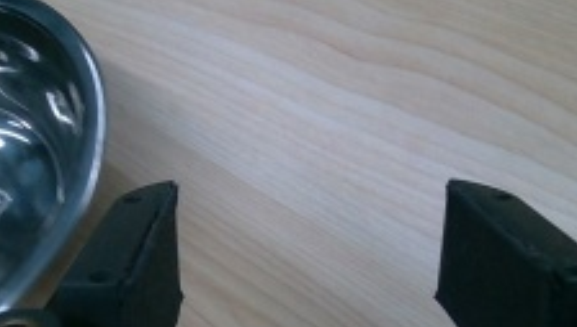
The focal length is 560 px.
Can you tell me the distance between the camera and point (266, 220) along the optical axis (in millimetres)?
200

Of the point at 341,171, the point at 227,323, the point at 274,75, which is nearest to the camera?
the point at 227,323

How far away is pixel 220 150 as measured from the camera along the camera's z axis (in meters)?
0.21

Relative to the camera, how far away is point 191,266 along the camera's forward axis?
0.19 m

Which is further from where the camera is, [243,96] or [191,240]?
[243,96]

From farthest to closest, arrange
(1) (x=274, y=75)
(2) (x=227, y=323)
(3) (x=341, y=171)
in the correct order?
(1) (x=274, y=75) > (3) (x=341, y=171) > (2) (x=227, y=323)

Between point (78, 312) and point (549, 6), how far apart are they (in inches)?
9.34

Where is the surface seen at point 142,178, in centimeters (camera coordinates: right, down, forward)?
(-5.5, 0.6, 20.9)

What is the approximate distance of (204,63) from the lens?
0.23 metres

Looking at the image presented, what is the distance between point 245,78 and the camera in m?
0.23

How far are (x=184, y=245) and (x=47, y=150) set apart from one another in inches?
2.50

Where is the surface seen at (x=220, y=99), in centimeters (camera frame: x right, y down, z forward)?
(-2.8, -2.6, 22.5)

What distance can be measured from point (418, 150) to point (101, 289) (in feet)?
0.53

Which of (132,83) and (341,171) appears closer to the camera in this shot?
(341,171)

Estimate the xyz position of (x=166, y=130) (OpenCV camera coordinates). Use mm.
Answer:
(-48, -13, 219)

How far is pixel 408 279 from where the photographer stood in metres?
0.19

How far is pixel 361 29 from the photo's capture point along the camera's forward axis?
239 millimetres

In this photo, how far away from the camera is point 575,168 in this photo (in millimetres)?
207

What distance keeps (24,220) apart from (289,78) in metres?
0.11

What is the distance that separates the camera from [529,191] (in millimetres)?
203

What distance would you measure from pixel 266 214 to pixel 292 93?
5.3 cm

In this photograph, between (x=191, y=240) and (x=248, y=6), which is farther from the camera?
(x=248, y=6)

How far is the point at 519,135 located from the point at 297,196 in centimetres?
8.7
